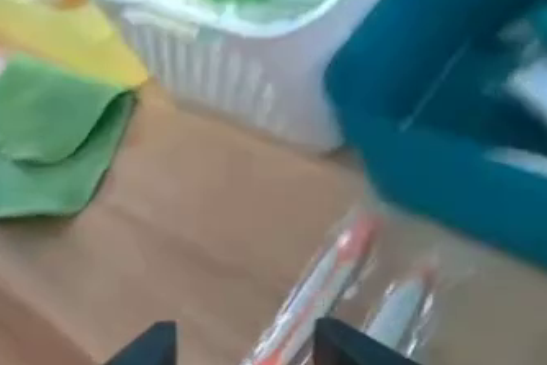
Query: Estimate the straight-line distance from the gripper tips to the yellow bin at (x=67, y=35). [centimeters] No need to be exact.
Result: Around 26 cm.
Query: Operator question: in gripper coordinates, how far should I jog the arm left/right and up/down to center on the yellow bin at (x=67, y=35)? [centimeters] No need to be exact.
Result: 9 cm to the left and 6 cm up.
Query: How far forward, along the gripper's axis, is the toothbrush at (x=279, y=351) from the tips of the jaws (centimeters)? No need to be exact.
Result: Around 9 cm.
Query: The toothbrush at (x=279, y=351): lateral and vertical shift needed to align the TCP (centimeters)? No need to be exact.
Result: 2 cm to the right and 6 cm down.
